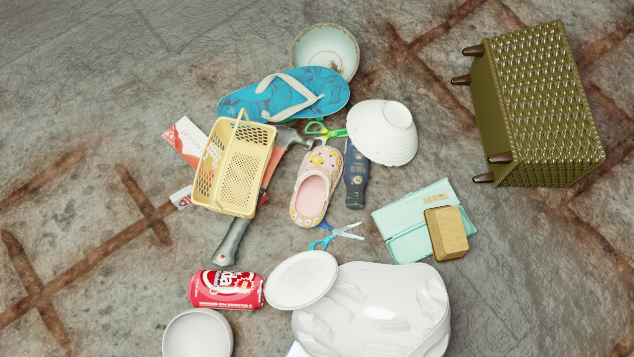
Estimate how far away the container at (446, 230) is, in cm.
91.9
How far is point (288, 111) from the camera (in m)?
1.009
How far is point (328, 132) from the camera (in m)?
1.034
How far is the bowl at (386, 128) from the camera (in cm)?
99.0
